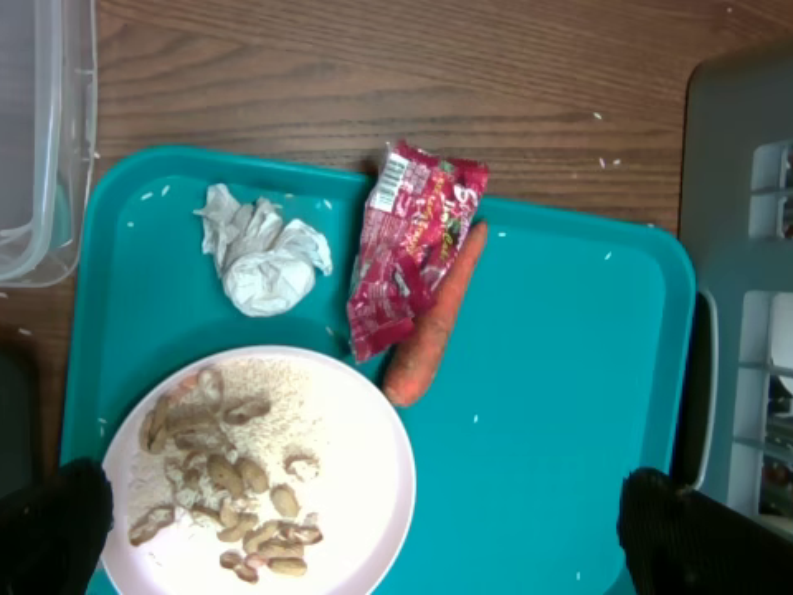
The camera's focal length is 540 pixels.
To slide the red crinkled snack wrapper toward the white tissue, which way should I push it, right or left, from the camera's view? Answer: left
Which side of the white tissue, right or left, should a spoon go if it must sit between the white tissue and the red crinkled snack wrapper in the picture? Answer: right
Would you need to add to the white bowl located at [161, 567]'s x-coordinate to reach the centre's x? Answer: yes
